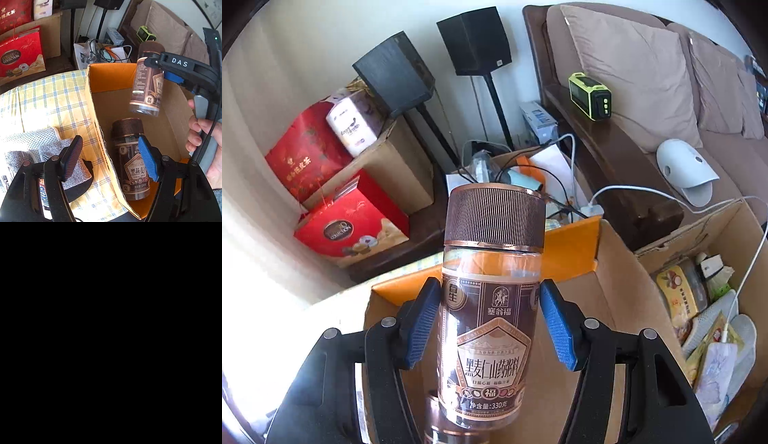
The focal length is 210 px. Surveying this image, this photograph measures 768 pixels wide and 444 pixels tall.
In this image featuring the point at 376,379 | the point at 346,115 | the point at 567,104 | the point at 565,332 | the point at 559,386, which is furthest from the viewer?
the point at 567,104

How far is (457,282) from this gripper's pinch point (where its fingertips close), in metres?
0.035

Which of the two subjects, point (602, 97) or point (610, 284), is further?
point (602, 97)

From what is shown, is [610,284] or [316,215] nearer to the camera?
[610,284]

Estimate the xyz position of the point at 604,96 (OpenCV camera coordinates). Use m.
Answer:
(0.250, -0.283, 0.342)

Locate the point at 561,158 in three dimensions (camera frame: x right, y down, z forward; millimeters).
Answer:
(205, -193, 547)

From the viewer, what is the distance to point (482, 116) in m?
0.757

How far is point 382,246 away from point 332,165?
0.277 meters

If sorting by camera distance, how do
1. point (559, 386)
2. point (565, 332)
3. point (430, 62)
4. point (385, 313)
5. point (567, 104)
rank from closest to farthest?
1. point (565, 332)
2. point (559, 386)
3. point (385, 313)
4. point (567, 104)
5. point (430, 62)

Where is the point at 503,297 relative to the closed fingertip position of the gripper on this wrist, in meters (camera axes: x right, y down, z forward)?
(0.006, -0.003, -0.034)

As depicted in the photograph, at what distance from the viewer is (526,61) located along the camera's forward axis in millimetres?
613

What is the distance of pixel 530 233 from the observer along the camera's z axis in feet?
0.330

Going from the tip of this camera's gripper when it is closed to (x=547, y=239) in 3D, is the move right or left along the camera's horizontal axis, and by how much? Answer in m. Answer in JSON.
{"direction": "right", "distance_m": 0.048}

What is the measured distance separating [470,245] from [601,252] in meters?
0.143

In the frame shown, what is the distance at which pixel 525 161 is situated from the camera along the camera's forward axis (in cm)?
56.8

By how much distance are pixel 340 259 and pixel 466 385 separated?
0.671 meters

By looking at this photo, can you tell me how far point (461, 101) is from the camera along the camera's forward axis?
2.263 feet

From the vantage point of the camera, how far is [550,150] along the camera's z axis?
56.1 centimetres

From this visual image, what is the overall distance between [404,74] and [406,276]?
19.48 inches

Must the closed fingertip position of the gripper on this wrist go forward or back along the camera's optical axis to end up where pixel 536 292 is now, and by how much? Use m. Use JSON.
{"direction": "back", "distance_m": 0.021}

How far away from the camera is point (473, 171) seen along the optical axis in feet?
1.811

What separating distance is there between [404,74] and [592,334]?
591 mm

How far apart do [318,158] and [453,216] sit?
21.13 inches

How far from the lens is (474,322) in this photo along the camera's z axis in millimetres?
94

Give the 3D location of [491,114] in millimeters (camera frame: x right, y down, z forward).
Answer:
(8, -444, 755)

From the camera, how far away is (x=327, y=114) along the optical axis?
36.8 centimetres

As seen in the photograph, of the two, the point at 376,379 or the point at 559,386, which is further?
the point at 559,386
